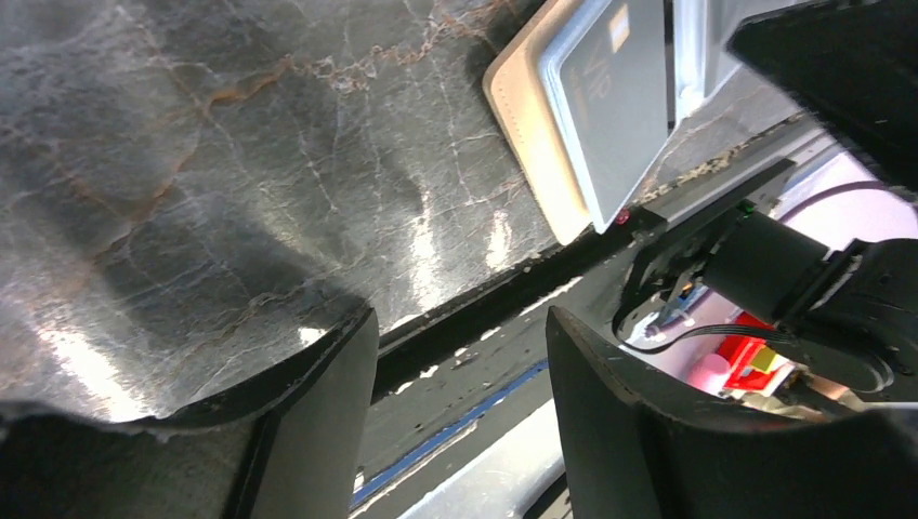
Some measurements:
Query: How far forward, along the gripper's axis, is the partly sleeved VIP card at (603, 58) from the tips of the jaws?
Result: Around 0.050 m
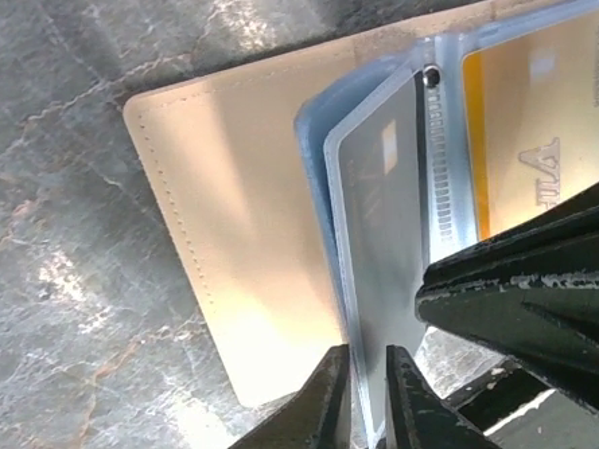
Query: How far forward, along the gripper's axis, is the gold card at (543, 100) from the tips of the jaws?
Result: Around 0.077 m
